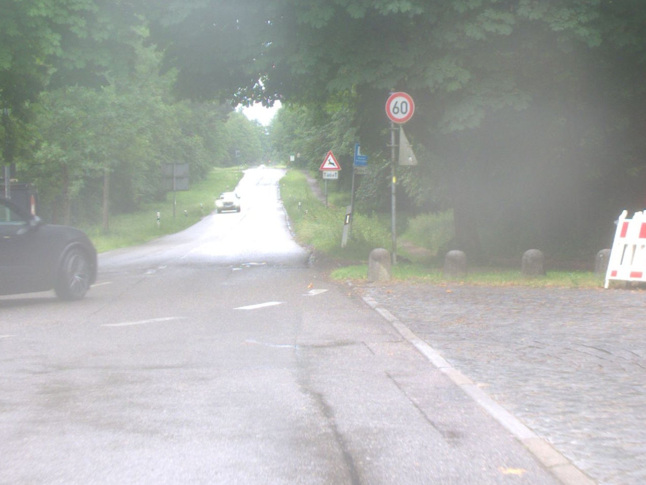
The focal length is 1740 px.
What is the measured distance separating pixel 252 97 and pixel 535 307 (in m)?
23.4

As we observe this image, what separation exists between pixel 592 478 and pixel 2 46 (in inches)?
1156

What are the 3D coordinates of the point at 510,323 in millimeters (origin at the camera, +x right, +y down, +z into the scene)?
(2061, 882, 19190)

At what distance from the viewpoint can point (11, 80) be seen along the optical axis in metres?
37.0

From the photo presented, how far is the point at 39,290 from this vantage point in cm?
2365

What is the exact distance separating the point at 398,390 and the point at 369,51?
2296 centimetres

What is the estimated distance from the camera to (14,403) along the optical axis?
1237 cm

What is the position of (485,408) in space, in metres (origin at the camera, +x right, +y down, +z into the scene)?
(1.10, 1.11, 11.80)

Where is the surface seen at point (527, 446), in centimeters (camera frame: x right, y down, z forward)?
(116, 115, 989)

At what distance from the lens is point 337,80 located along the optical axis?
1499 inches

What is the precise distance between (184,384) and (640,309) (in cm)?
928

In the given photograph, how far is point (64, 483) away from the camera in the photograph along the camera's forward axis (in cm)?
895

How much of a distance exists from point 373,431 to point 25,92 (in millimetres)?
32735

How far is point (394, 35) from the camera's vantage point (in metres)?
35.6

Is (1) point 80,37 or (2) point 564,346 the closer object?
(2) point 564,346

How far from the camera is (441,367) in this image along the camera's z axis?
48.1ft

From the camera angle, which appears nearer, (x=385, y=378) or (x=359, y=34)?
(x=385, y=378)

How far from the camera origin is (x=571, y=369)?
575 inches

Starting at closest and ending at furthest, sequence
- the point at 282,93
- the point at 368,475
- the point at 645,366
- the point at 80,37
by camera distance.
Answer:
the point at 368,475 < the point at 645,366 < the point at 80,37 < the point at 282,93

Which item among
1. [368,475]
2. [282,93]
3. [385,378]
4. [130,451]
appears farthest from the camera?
[282,93]

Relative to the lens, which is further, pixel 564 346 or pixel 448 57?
pixel 448 57

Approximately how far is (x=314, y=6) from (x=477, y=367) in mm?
22542

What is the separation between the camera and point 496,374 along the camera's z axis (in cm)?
1405
